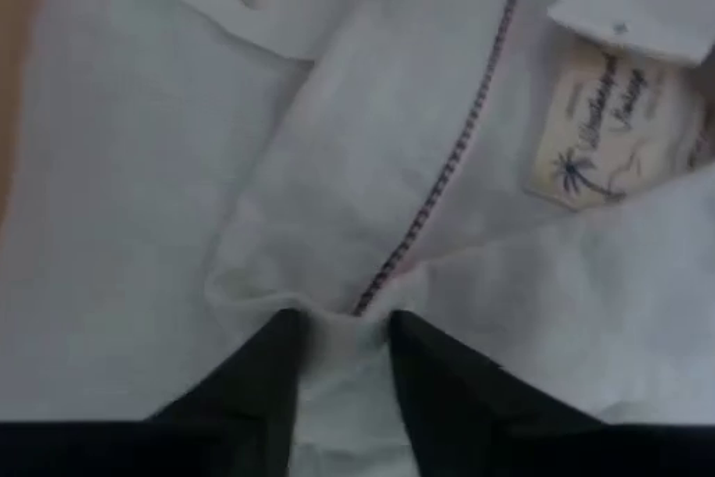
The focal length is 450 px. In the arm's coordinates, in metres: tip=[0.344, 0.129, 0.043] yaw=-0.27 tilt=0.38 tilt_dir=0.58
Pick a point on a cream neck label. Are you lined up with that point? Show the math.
Cream neck label: at (601, 139)
Going straight down, the gripper lands at: (356, 333)
Error right in the picture ≈ 0.062 m
Error up in the picture ≈ 0.048 m
Picture right, in the arm's axes = (cos(yaw), sin(yaw)) = (cos(-0.27), sin(-0.27)) = (0.964, -0.267)
Picture up, in the arm's axes = (-sin(yaw), cos(yaw)) = (0.267, 0.964)
Move = error right × picture right + error up × picture up = 0.062 × (0.964, -0.267) + 0.048 × (0.267, 0.964) = (0.073, 0.030) m
New position = tip + move = (0.344, 0.129) + (0.073, 0.030) = (0.417, 0.159) m
Length of the move = √(0.073² + 0.030²) = 0.079 m
Lined up (within 0.02 m)? 0.079 ≥ 0.02, so no
